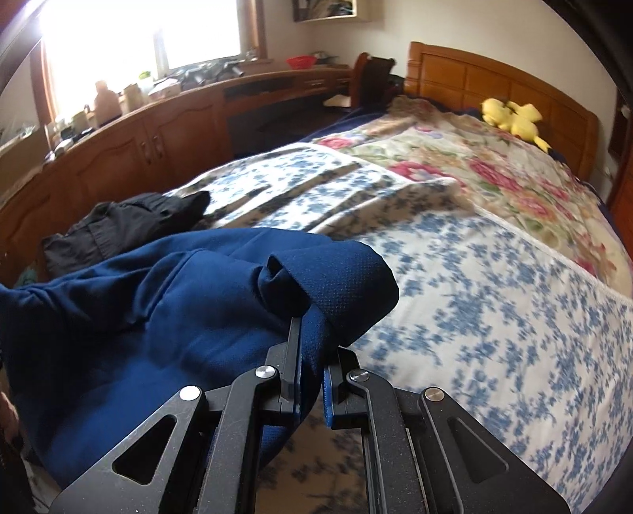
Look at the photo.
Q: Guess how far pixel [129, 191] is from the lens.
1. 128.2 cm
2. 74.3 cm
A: 2.
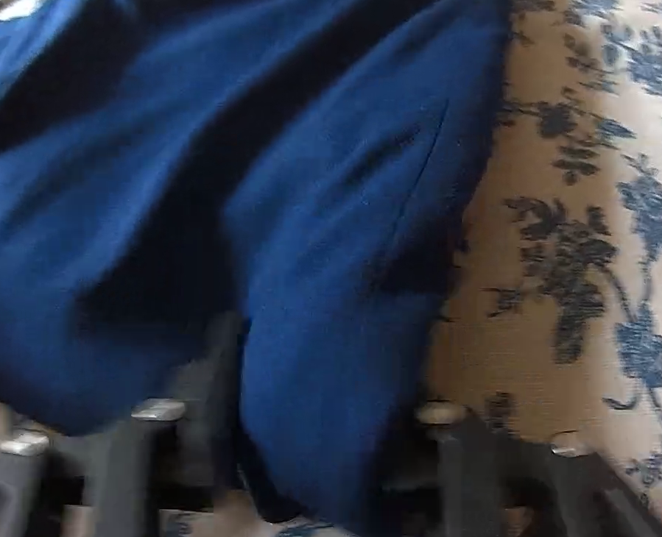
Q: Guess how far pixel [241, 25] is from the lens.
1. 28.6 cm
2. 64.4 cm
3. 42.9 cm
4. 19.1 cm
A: 4.
